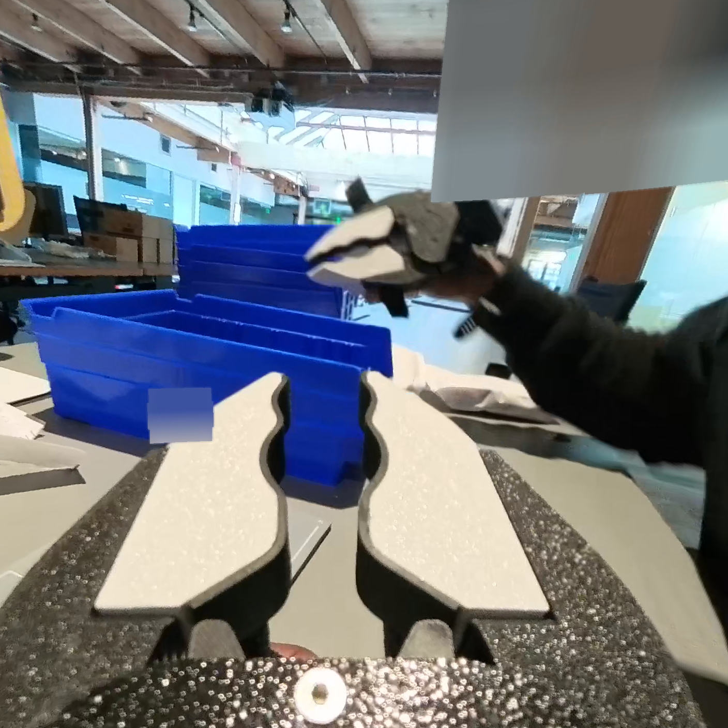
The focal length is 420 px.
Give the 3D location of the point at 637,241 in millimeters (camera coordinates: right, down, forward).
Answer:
(887, -380, 1522)

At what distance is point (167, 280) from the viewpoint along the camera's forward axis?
2273mm

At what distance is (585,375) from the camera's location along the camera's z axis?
452 millimetres

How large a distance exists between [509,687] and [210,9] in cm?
596.1

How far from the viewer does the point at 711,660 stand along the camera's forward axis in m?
0.222

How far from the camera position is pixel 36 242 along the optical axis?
6.950ft

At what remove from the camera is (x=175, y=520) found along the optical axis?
0.070 m

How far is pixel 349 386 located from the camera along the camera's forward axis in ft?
0.945

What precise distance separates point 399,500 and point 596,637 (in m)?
0.035

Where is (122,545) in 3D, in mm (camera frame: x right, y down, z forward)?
(-41, 31, 64)

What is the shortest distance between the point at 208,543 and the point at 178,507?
0.036 ft

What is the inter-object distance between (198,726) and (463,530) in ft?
0.164

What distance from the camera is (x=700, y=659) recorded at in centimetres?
22.2

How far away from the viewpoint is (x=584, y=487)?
404 mm

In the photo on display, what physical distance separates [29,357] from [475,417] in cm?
57.2

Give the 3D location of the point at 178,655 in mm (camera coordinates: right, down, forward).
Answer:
(-28, 45, 56)

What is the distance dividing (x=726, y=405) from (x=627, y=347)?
0.147 metres

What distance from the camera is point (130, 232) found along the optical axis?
249.8 cm
